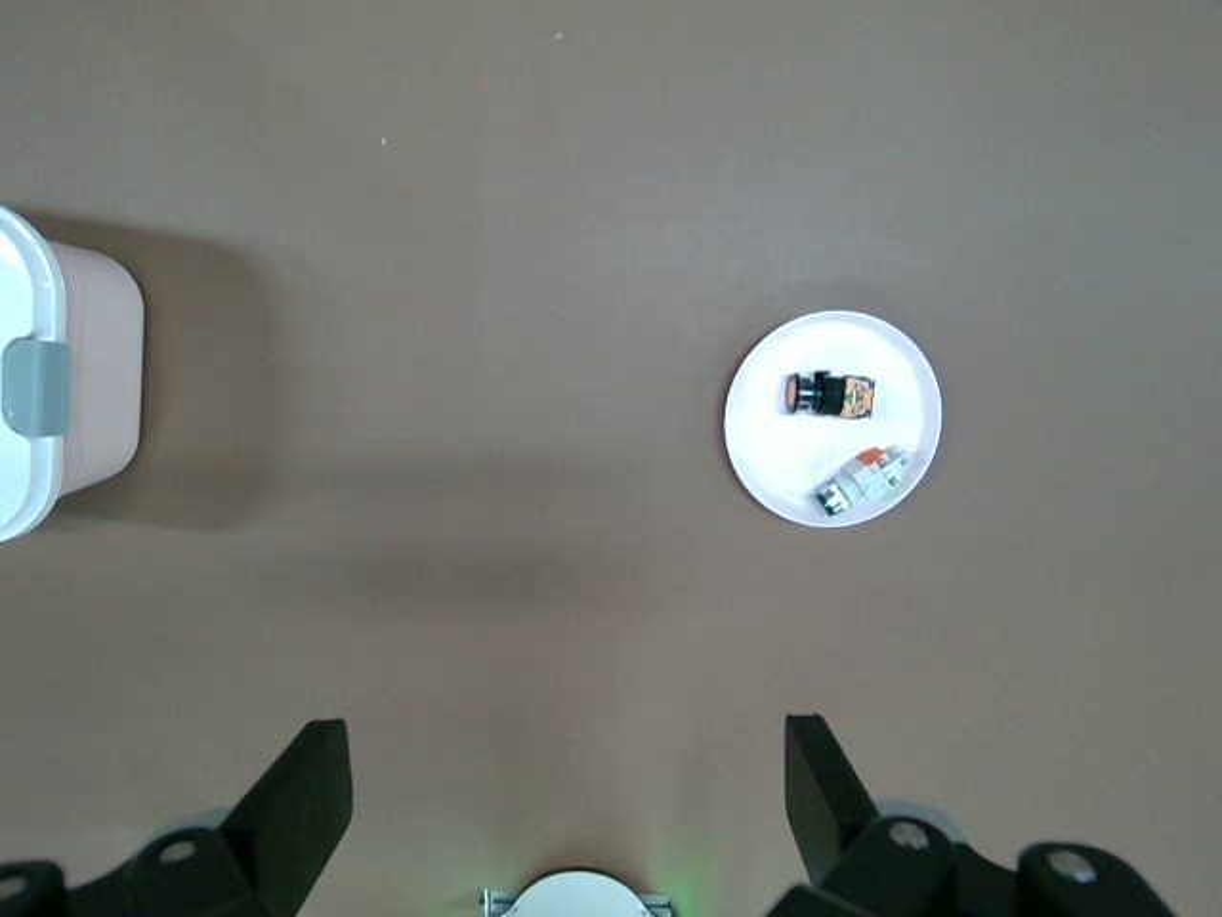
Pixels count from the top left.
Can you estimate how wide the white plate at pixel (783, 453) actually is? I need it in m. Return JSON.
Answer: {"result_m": 0.183}
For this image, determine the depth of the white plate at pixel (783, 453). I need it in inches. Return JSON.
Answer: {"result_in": 25.4}
